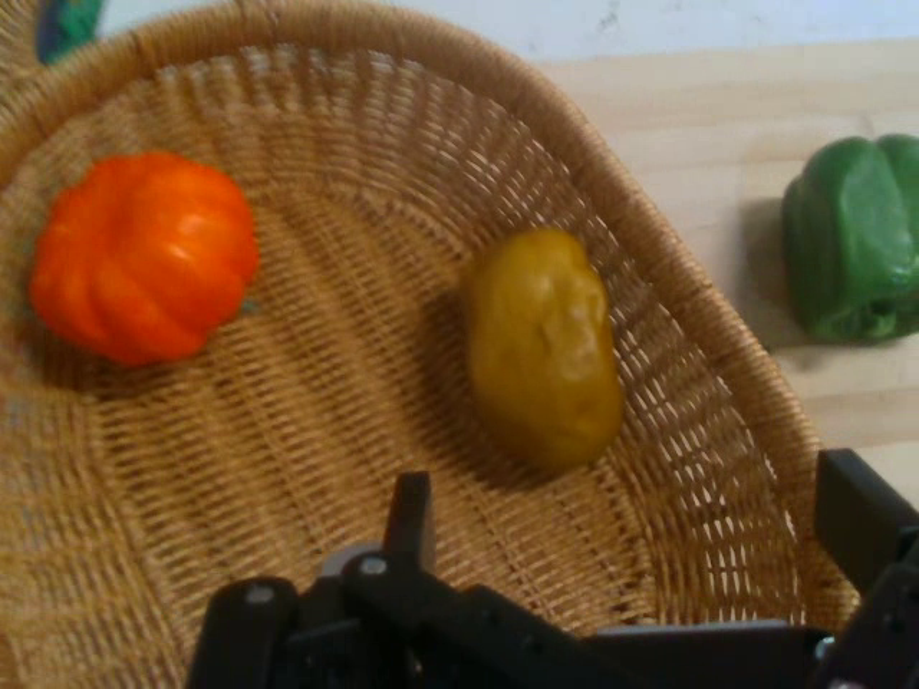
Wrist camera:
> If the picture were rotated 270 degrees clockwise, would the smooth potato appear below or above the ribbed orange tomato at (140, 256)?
above
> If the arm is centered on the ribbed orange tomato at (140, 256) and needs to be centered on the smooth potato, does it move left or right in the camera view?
right
